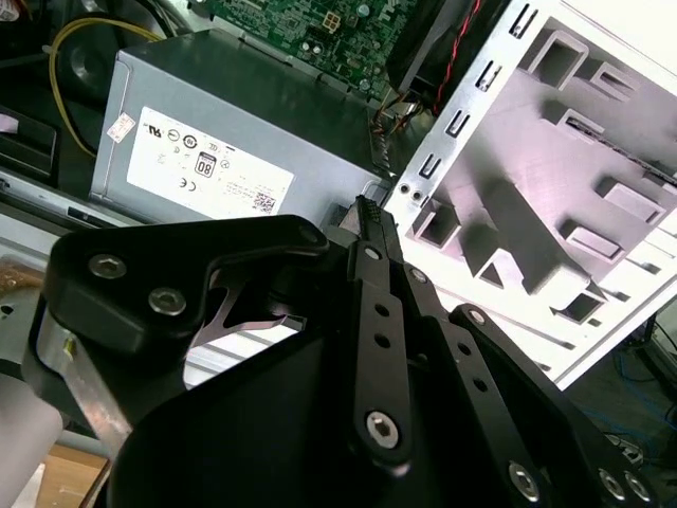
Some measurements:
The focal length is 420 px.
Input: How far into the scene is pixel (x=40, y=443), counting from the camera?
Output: Maybe 391 mm.
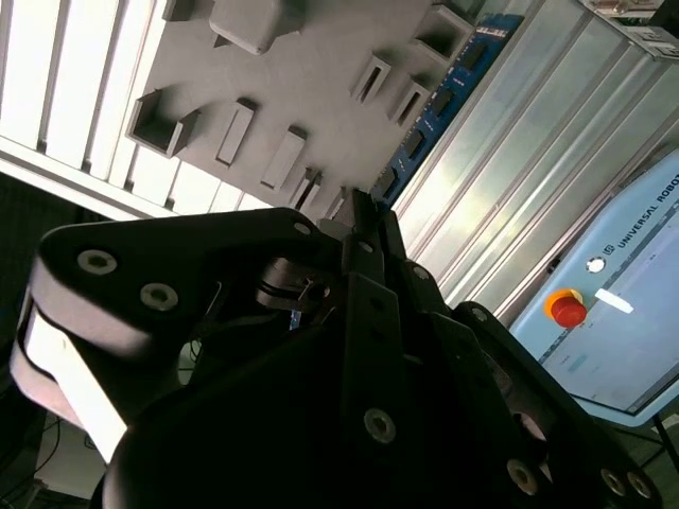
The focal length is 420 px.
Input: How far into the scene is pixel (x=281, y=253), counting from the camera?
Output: Maybe 106 mm.
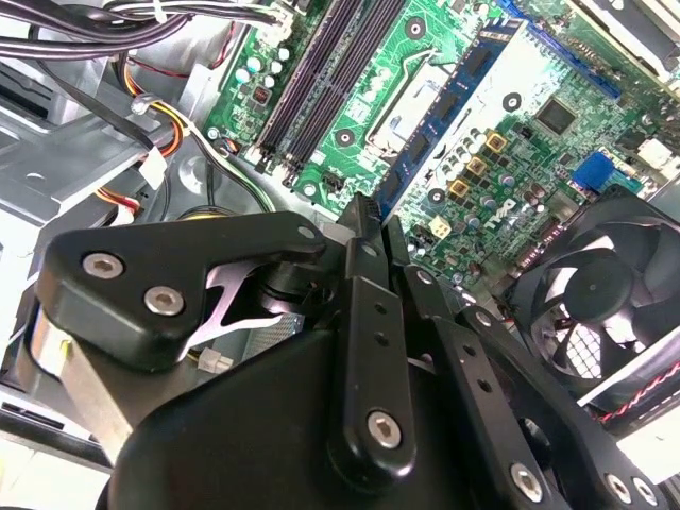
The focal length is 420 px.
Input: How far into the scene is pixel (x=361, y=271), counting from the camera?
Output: Maybe 110 mm.
